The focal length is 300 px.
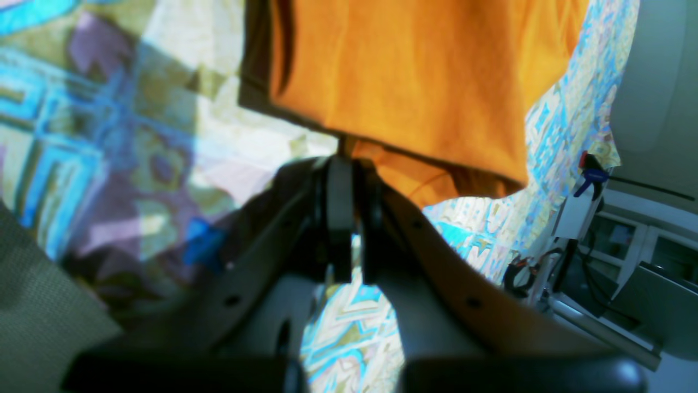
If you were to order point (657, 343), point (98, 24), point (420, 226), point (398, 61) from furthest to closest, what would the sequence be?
point (657, 343)
point (398, 61)
point (420, 226)
point (98, 24)

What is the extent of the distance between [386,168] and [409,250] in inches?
2.30

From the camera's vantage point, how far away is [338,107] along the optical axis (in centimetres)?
9.8

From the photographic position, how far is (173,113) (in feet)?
0.244

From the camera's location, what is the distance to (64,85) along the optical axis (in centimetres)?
5.8

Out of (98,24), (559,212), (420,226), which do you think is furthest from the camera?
(559,212)

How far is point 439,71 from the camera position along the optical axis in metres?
0.119

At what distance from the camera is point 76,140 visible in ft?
0.205

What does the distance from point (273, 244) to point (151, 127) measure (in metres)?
0.041

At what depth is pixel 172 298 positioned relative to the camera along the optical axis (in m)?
0.089

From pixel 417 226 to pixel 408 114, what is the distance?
53 mm

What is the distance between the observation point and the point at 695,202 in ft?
1.971

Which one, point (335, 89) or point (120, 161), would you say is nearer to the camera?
point (120, 161)

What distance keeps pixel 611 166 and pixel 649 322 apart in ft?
2.280

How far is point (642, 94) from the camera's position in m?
0.601

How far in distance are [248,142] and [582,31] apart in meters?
0.383

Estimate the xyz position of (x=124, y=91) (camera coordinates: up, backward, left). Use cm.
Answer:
(2.3, -6.6, 5.0)

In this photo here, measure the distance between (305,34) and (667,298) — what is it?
4.069ft

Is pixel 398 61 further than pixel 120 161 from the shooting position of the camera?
Yes

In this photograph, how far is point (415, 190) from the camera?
0.143 metres

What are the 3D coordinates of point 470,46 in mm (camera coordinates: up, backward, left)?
(61, -121, -49)

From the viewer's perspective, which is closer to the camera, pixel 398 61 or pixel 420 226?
pixel 420 226

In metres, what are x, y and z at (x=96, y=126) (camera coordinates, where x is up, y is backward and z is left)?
(0.015, -0.064, 0.055)
